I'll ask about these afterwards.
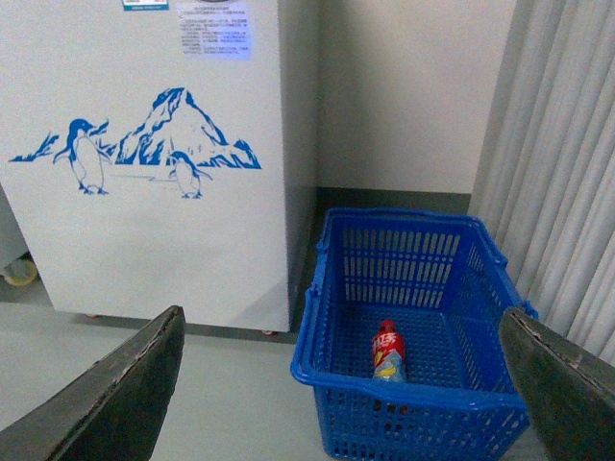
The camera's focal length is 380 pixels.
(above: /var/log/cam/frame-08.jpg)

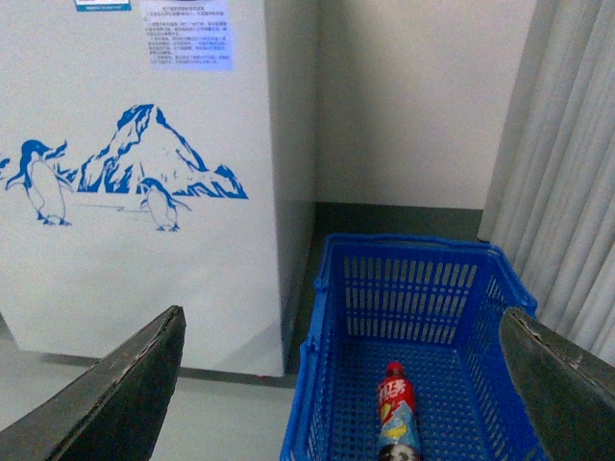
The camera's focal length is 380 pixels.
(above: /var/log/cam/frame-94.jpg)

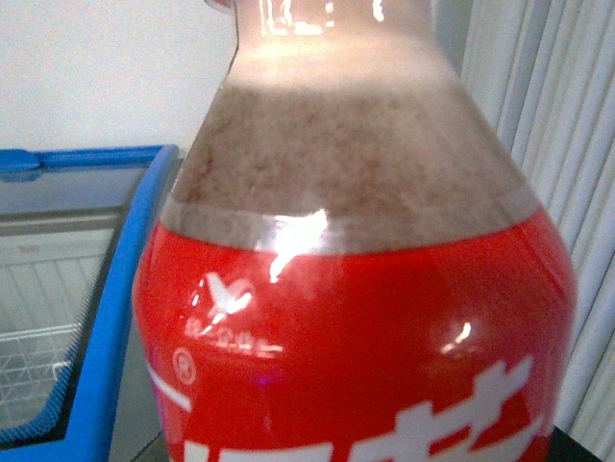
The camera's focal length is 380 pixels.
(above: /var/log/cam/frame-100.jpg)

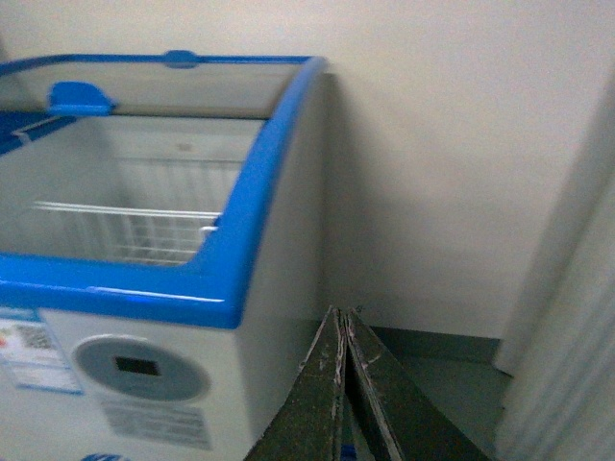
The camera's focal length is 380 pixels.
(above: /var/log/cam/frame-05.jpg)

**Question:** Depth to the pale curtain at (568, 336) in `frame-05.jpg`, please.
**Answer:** about 66.3 centimetres

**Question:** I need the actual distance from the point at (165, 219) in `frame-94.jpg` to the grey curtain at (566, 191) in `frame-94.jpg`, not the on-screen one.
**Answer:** about 63.3 centimetres

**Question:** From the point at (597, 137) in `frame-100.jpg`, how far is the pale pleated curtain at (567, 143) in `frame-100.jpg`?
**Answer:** about 3.7 centimetres

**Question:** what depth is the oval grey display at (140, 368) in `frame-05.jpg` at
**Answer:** about 29.0 centimetres

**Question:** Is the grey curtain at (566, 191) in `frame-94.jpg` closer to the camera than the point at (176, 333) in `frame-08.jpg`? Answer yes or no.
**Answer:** no

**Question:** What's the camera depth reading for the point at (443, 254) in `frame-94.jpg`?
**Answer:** about 67.0 centimetres

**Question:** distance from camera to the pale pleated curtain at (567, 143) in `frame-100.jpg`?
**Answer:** about 42.3 centimetres

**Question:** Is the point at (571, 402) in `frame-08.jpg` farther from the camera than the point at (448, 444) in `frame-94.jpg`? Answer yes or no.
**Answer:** no

